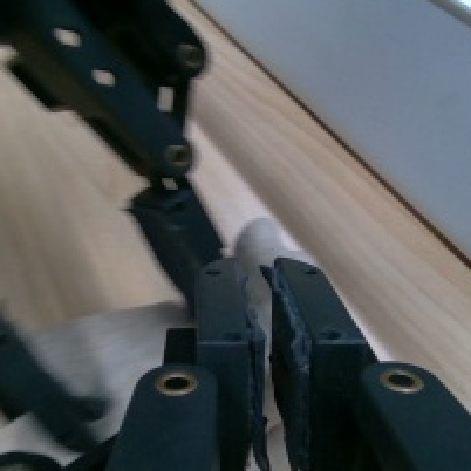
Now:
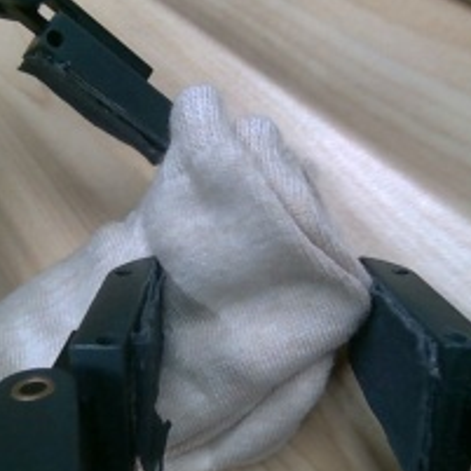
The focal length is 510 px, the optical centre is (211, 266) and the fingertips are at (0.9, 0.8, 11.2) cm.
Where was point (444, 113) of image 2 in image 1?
[414, 308]
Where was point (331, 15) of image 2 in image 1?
[348, 212]
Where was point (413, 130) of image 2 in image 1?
[392, 313]
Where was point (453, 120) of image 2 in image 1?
[419, 315]
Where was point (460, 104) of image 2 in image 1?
[426, 305]
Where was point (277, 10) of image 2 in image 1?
[310, 195]
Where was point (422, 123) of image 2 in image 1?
[399, 310]
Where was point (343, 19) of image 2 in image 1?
[356, 219]
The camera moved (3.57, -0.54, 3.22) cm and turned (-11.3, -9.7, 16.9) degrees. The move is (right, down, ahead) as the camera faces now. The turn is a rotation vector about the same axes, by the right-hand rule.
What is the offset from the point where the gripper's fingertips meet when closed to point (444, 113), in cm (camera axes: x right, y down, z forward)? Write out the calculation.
In image 1: (414, 308)
Lens distortion: small
With the camera's turn undone = (414, 308) rotated by (11.3, 9.7, -16.9) degrees = (514, 126)
Parallax in x = 514 - 444 = 70 px
Pixels from centre = 514 - 211 = 303 px
Depth = (focal length * move right - pixels from centre * move ahead) / parallax = (510 * 3.57 - 303 * 3.22) / 70 = (1820.7 - 975.66) / 70 = 845.04 / 70 = 12.1 cm
Right of the camera = (x - centre x) * depth / focal length = (444 - 211) * 12.1 / 510 = 5.5 cm
Down from the camera = (y - centre y) * depth / focal length = (113 - 266) * 12.1 / 510 = -3.6 cm
Offset = (right, down, depth) - fingertips = (5.5, -3.6, 12.1) - (0.9, 0.8, 11.2) = (4.6, -4.4, 0.9) cm
Between the fingers? no
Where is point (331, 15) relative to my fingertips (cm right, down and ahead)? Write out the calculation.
In image 1: (348, 212)
Lens distortion: small
With the camera's turn undone = (348, 212) rotated by (11.3, 9.7, -16.9) degrees = (414, 45)
Parallax in x = 414 - 331 = 83 px
Pixels from centre = 414 - 211 = 203 px
Depth = (focal length * move right - pixels from centre * move ahead) / parallax = (510 * 3.57 - 203 * 3.22) / 83 = (1820.7 - 653.66) / 83 = 1167.04 / 83 = 14.1 cm
Right of the camera = (x - centre x) * depth / focal length = (331 - 211) * 14.1 / 510 = 3.3 cm
Down from the camera = (y - centre y) * depth / focal length = (15 - 266) * 14.1 / 510 = -6.9 cm
Offset = (right, down, depth) - fingertips = (3.3, -6.9, 14.1) - (0.9, 0.8, 11.2) = (2.4, -7.7, 2.9) cm
Between the fingers? no
